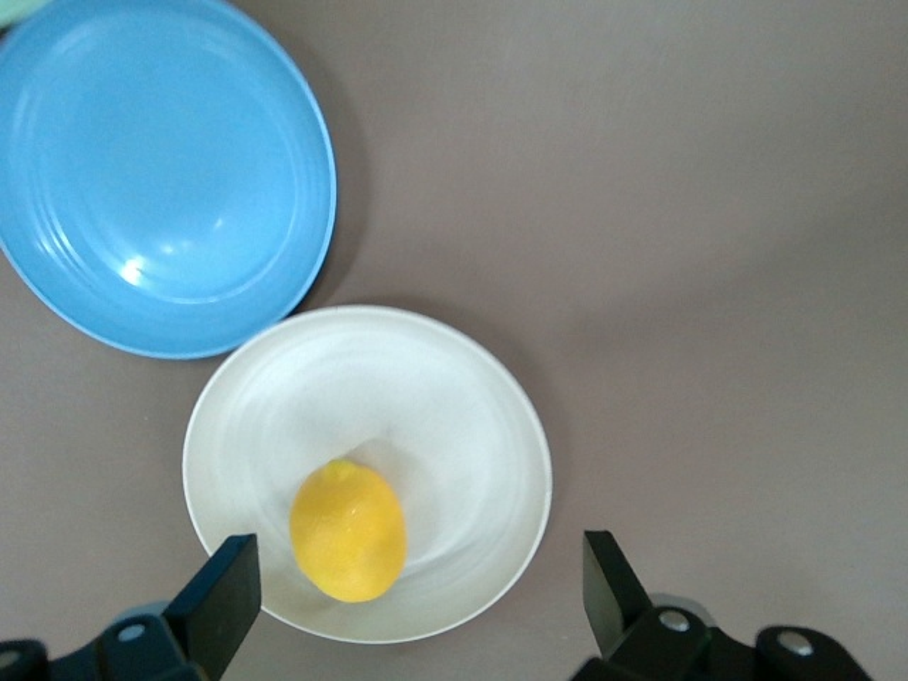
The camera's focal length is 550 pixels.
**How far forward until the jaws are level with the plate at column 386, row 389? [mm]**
approximately 175 millimeters

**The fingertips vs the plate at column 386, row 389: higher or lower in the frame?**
lower

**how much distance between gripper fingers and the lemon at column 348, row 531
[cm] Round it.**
approximately 15 centimeters

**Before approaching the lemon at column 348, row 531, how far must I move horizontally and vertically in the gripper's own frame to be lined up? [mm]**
48 millimeters left; 58 millimeters down

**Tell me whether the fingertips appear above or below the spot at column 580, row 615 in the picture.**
above

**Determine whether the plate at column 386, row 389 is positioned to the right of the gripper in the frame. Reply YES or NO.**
NO

